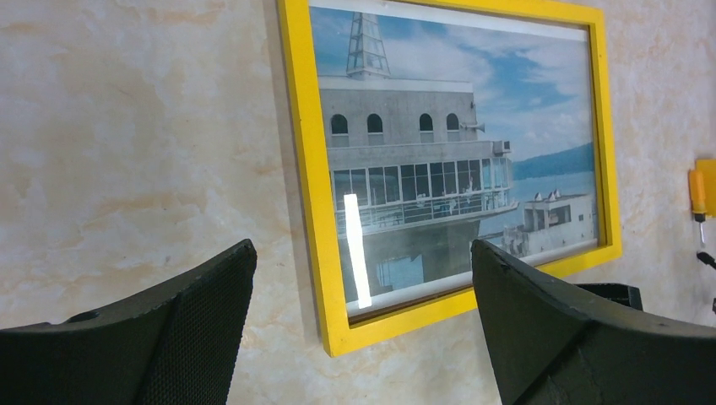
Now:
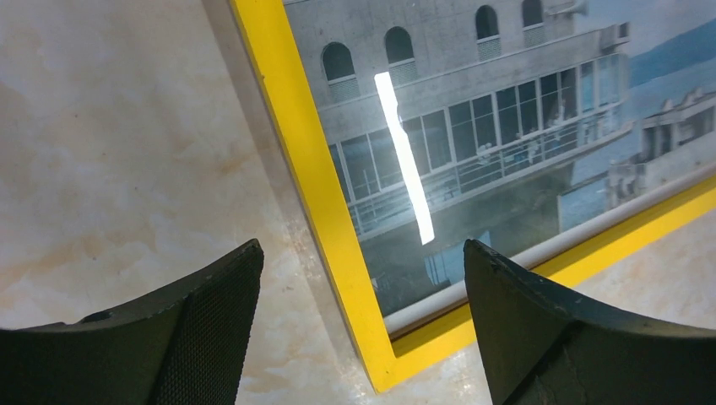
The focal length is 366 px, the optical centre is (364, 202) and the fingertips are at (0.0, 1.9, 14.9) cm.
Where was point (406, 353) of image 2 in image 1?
[358, 331]
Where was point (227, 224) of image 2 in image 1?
[252, 207]
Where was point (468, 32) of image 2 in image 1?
[415, 125]
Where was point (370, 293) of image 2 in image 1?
[339, 280]
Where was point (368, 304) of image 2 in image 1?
[337, 289]
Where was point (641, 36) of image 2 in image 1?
[518, 151]
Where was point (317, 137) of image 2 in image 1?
[324, 164]
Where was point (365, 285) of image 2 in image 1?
[337, 273]
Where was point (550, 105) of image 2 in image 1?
[464, 179]
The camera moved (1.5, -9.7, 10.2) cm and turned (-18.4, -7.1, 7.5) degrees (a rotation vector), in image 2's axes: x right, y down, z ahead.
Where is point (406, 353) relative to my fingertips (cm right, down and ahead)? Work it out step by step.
In image 1: (358, 331)
Lens distortion: small
Corrected for the turn = (358, 331) rotated by (18.4, 7.1, -7.5) degrees = (411, 206)
Parallax in y = 206 - 353 = -147 px
Pixels from centre = 206 - 202 = 4 px
Depth = (focal length * move down - pixels from centre * move ahead) / parallax = (366 * (-9.7) - 4 * 10.2) / (-147) = (-3550.2 - 40.8) / (-147) = -3591 / (-147) = 24.4 cm
Right of the camera = (x - centre x) * depth / focal length = (406 - 364) * 24.4 / 366 = 2.8 cm
Down from the camera = (y - centre y) * depth / focal length = (353 - 202) * 24.4 / 366 = 10.1 cm
From the fingertips = (right, down, depth) - fingertips = (2.8, 10.1, 24.4) - (0.0, 1.9, 14.9) = (2.8, 8.2, 9.5) cm
Between the fingers? no
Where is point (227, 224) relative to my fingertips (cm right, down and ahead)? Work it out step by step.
In image 1: (252, 207)
Lens distortion: small
Corrected for the turn = (252, 207) rotated by (18.4, 7.1, -7.5) degrees = (290, 100)
Parallax in y = 100 - 224 = -124 px
Pixels from centre = 100 - 202 = -102 px
Depth = (focal length * move down - pixels from centre * move ahead) / parallax = (366 * (-9.7) - (-102) * 10.2) / (-124) = (-3550.2 - (-1040.4)) / (-124) = -2509.8 / (-124) = 20.2 cm
Right of the camera = (x - centre x) * depth / focal length = (227 - 364) * 20.2 / 366 = -7.6 cm
Down from the camera = (y - centre y) * depth / focal length = (224 - 202) * 20.2 / 366 = 1.2 cm
From the fingertips = (right, down, depth) - fingertips = (-7.6, 1.2, 20.2) - (0.0, 1.9, 14.9) = (-7.6, -0.7, 5.3) cm
Between the fingers? no
